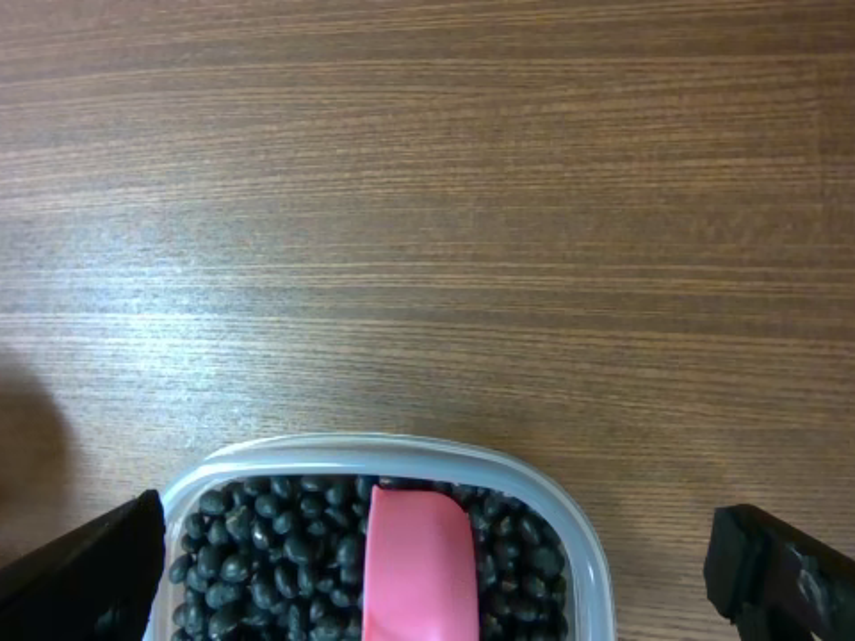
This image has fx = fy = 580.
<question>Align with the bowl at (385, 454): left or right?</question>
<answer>Left, as far as I can tell.</answer>
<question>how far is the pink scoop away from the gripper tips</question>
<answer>It measures 9.5 centimeters.</answer>
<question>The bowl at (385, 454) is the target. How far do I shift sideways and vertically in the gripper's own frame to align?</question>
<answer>Move the gripper 2.0 centimeters to the left and 4.7 centimeters down.</answer>
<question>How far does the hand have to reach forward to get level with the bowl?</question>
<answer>Something like 8.0 centimeters.</answer>
